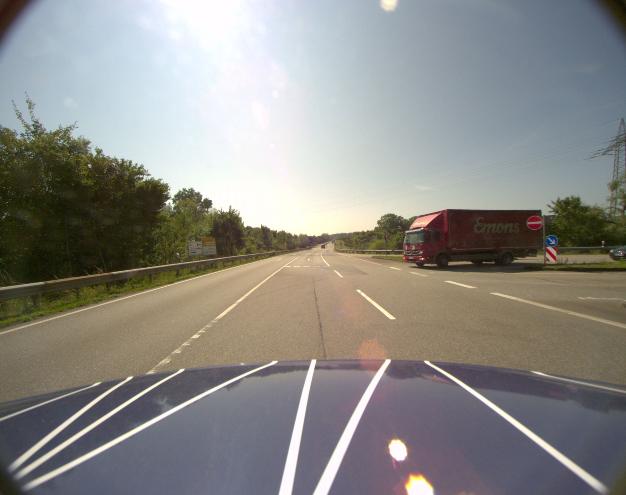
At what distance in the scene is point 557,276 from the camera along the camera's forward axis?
9593mm

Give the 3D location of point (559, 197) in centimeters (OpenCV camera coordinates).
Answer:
(3506, -752, 3139)

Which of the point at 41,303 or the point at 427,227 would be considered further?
the point at 427,227

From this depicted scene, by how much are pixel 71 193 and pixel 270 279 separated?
31.5 feet

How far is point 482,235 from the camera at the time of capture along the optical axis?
13.7 meters

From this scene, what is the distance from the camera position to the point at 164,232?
65.0 ft

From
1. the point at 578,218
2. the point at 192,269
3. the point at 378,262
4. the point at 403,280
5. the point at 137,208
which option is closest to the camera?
the point at 403,280

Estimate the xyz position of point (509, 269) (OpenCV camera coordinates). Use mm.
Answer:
(11398, 1107, 12805)

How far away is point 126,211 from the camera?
13.7 metres

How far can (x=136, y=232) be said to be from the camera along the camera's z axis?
52.0 ft

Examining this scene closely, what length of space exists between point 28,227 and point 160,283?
5.98 metres

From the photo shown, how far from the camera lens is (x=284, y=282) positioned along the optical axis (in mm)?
10013

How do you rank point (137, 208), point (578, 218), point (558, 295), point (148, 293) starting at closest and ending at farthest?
point (558, 295) < point (148, 293) < point (137, 208) < point (578, 218)

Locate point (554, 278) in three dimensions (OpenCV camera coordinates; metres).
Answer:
(10.24, 1.21, 9.35)

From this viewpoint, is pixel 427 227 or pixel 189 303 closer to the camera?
pixel 189 303

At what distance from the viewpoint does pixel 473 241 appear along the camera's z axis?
13.7 metres

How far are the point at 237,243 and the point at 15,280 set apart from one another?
21641 millimetres

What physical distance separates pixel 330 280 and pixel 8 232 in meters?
14.2

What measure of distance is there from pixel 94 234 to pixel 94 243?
475mm

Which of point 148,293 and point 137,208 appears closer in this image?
point 148,293

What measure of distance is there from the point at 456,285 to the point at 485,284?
117cm

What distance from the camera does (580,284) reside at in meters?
8.15

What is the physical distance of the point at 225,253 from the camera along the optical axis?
30.1 metres
